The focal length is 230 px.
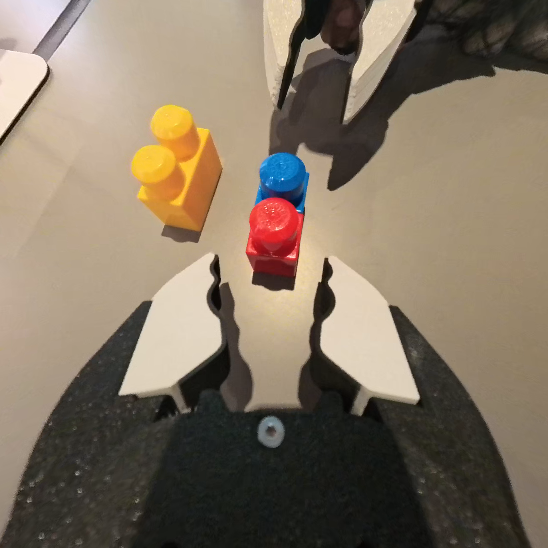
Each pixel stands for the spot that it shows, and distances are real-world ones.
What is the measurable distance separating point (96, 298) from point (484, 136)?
34.5 cm

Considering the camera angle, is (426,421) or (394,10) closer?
(426,421)

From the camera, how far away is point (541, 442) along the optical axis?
13.6 centimetres

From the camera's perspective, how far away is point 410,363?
0.07 m

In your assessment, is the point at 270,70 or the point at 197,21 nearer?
the point at 270,70

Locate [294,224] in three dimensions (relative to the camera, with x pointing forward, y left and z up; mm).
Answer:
(122, -11, 26)

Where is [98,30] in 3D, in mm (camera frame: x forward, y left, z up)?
(259, 197, 274)

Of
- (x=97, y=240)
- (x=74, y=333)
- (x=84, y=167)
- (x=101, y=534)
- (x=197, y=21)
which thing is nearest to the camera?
(x=101, y=534)

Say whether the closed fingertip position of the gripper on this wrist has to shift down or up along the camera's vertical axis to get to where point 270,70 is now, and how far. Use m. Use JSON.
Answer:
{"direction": "up", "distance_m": 0.115}

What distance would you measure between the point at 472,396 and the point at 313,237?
14.5cm

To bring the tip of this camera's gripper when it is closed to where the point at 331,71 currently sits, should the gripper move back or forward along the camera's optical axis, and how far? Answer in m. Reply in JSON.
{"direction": "forward", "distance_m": 0.084}

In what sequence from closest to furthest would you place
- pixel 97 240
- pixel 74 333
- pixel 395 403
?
pixel 395 403
pixel 74 333
pixel 97 240

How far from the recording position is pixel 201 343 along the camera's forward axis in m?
0.07

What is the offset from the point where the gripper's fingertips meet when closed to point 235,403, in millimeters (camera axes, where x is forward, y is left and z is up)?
(5, 24, -94)

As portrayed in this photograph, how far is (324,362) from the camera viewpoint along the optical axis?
2.78 inches

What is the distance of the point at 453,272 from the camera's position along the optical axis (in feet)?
0.55

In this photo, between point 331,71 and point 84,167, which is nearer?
point 84,167

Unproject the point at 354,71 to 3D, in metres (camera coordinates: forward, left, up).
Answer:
(0.130, -0.046, 0.115)

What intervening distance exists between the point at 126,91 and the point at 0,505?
33.6cm

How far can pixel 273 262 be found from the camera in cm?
14.4

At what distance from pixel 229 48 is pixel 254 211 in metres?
0.24

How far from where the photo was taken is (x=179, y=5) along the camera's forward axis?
266 millimetres

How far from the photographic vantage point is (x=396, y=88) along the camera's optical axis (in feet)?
0.72

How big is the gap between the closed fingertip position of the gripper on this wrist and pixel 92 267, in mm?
145

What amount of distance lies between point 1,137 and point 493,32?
1.520 ft

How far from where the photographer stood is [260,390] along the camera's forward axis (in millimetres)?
150

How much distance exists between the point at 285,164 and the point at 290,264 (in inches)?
2.27
